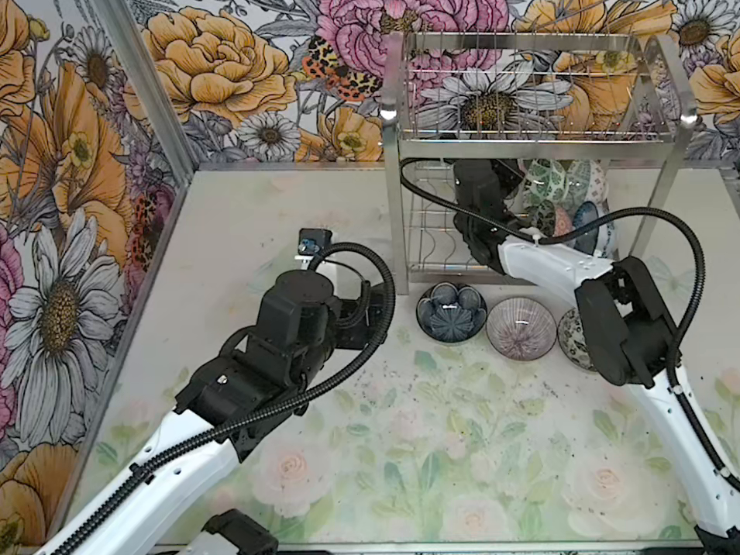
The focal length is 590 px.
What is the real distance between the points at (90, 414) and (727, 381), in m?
1.010
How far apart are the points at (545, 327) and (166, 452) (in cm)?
62.1
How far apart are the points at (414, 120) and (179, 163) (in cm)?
50.1
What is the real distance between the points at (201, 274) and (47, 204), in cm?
28.6
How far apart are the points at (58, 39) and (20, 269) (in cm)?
33.5
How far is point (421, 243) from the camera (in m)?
1.077
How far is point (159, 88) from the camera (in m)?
1.093
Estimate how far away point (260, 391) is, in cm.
52.8
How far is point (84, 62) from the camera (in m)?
0.909
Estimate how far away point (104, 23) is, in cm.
96.1
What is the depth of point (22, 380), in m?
0.782
